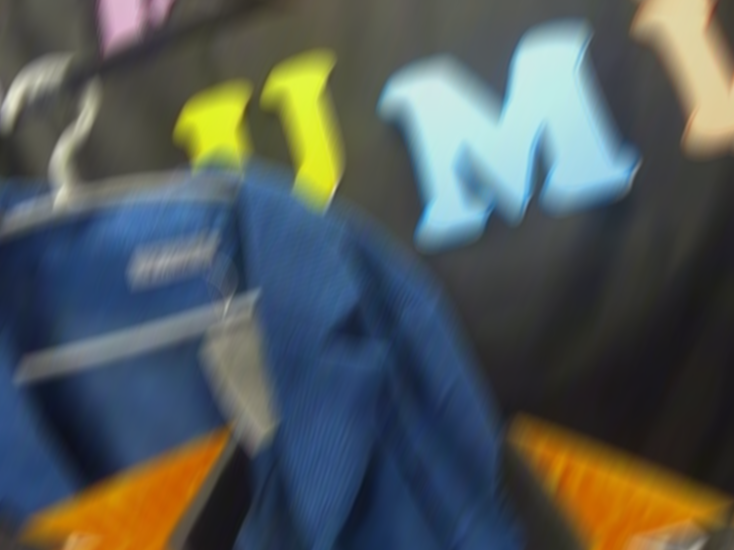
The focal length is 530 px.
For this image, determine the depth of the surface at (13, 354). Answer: 0.240 meters.
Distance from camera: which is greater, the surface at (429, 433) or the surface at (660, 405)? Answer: The surface at (660, 405).
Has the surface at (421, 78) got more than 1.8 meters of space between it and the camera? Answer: No.
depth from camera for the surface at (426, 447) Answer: 0.350 meters.
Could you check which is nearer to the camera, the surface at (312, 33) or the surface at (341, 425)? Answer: The surface at (341, 425).
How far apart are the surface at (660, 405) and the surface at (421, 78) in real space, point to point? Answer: 0.767 meters.
